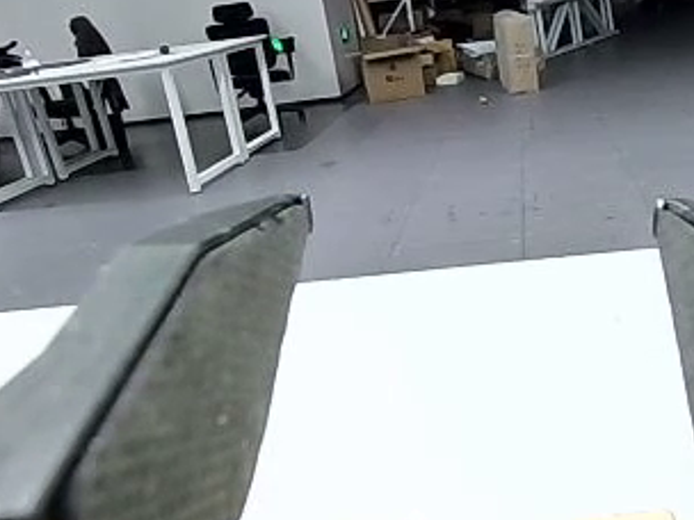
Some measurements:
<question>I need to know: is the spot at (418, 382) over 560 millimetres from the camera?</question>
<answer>No</answer>
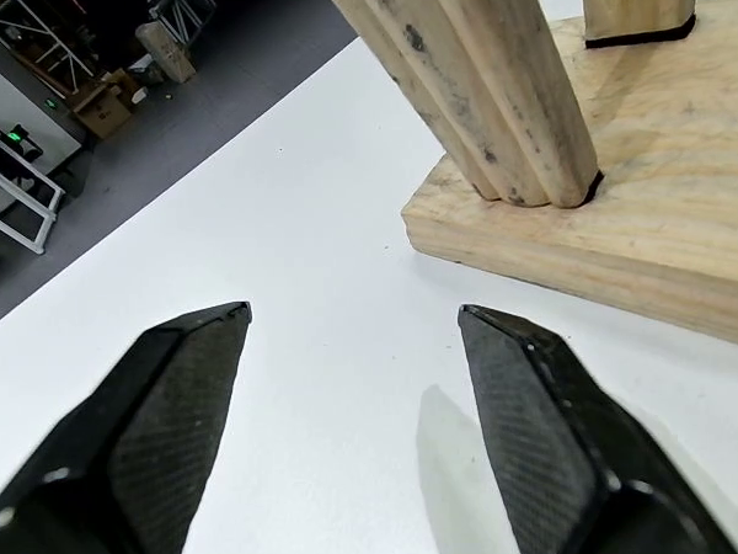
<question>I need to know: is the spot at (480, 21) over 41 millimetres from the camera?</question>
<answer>Yes</answer>
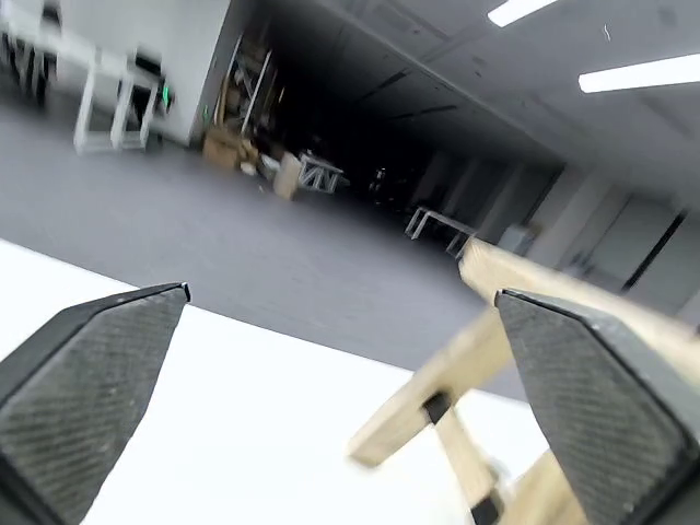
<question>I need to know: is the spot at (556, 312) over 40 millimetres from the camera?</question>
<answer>Yes</answer>
